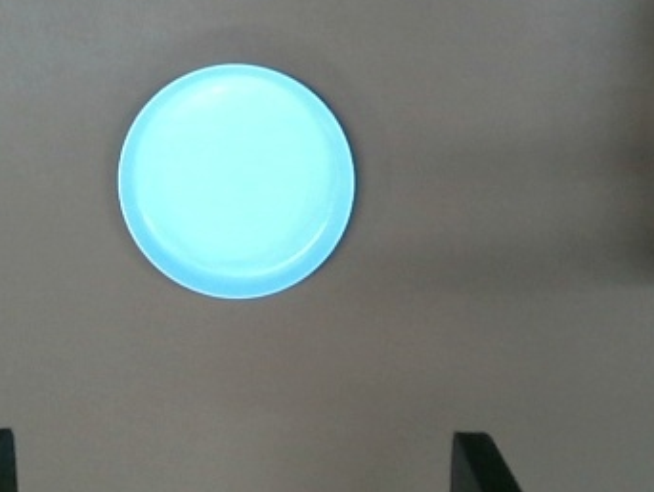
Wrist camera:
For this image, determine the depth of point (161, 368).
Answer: 62.8 centimeters.
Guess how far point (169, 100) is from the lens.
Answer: 56.9 centimeters.
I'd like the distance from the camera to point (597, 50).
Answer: 58.5 centimeters.
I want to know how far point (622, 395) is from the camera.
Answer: 65.1 centimeters.
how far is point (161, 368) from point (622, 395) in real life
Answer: 39.0 centimeters.
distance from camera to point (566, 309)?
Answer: 63.1 centimeters.
